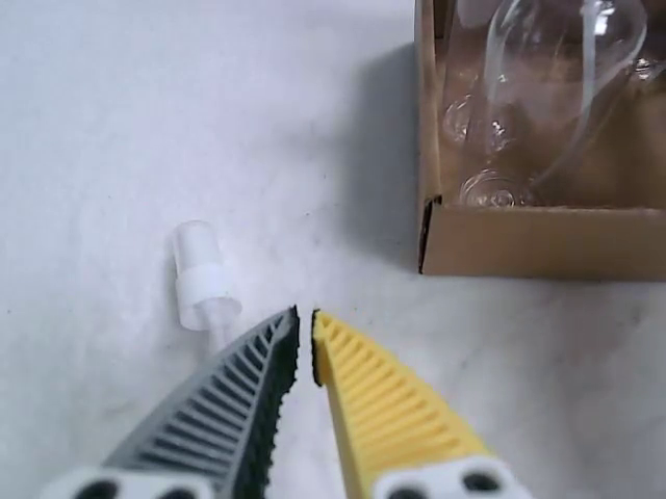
- Say how far the spot at pixel (487, 263) is from the spot at pixel (9, 185).
(A) 39.7 cm
(B) 127.3 cm
(C) 22.2 cm
(D) 71.1 cm
- C
- What distance separates the spot at pixel (519, 428) from the camera?
(A) 27.5 cm
(B) 8.3 cm
(C) 15.1 cm
- C
- I'm checking: the spot at pixel (562, 174) further than 40 cm from the camera?
(A) No
(B) Yes
- A
- distance from camera to the spot at pixel (505, 344)?
(A) 8.4 cm
(B) 4.3 cm
(C) 16.6 cm
(D) 2.2 cm
- C
- Distance between the spot at pixel (556, 190) and the spot at pixel (505, 344) please
(A) 16.1 cm
(B) 7.4 cm
- B
- How far back from the lens is the spot at pixel (487, 263)?
(A) 17.4 cm
(B) 33.6 cm
- A
- Say how far the spot at pixel (519, 428) is from the spot at pixel (562, 174).
(A) 85.5 cm
(B) 21.6 cm
(C) 10.9 cm
(D) 43.0 cm
- C
